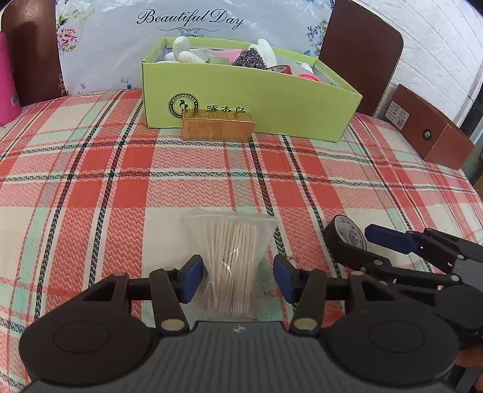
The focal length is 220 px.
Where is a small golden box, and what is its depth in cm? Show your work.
Pixel: (202, 125)
Edge pixels: (182, 124), (254, 127)
Span in pixels = sqrt((254 - 182)^2 + (127 - 124)^2) = 72 px
Actual span: about 8.1 cm
Depth = focal length * actual span / span in pixels = 220 * 8.1 / 72 = 24.8 cm
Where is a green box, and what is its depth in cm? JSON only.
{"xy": [286, 104], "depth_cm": 25.0}
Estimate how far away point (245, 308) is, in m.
0.141
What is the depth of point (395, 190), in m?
0.279
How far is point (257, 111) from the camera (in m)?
0.255
